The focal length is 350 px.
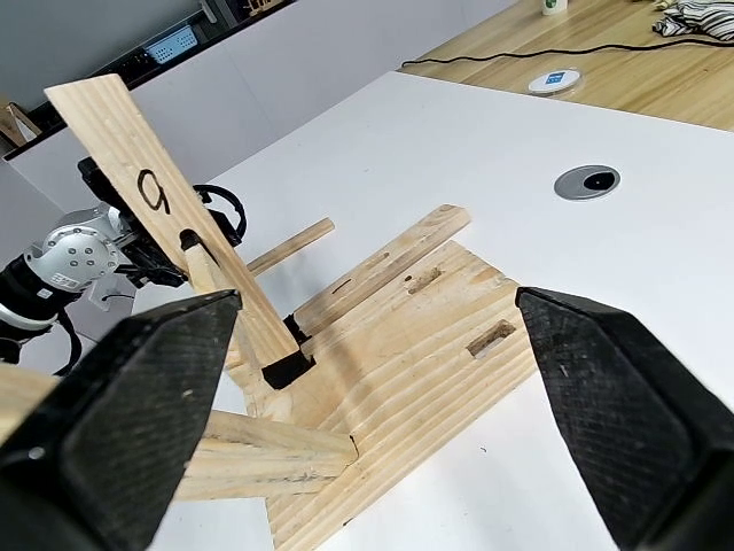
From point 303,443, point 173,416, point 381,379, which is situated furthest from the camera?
point 381,379

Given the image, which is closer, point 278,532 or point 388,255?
point 278,532

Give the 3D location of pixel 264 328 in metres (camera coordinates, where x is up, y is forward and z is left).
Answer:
(-0.033, 0.272, 0.086)

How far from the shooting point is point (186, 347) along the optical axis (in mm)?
75

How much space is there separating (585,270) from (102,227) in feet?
1.415

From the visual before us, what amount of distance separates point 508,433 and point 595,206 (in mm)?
240

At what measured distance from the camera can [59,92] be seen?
0.189 m

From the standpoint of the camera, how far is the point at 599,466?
0.068 m

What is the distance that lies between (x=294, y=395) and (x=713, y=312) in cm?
30.5

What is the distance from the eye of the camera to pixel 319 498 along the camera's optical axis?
221 millimetres

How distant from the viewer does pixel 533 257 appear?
1.061 feet

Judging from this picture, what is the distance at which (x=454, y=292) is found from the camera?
0.296 meters

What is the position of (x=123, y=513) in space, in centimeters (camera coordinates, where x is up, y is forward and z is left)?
(-3.7, 5.6, 4.1)

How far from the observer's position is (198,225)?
0.783ft

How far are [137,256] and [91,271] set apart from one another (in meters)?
0.100

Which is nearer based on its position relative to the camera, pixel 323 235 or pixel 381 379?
pixel 381 379

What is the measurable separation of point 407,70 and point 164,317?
102.6 centimetres

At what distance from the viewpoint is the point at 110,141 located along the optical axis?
206mm

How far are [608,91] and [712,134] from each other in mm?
189

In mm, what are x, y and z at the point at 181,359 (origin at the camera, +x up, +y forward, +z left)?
(-15, 73, 40)

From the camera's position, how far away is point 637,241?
0.954 ft

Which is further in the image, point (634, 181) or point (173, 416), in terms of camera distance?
point (634, 181)

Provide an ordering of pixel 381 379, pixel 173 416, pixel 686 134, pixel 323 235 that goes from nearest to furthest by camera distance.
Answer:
pixel 173 416 < pixel 381 379 < pixel 686 134 < pixel 323 235
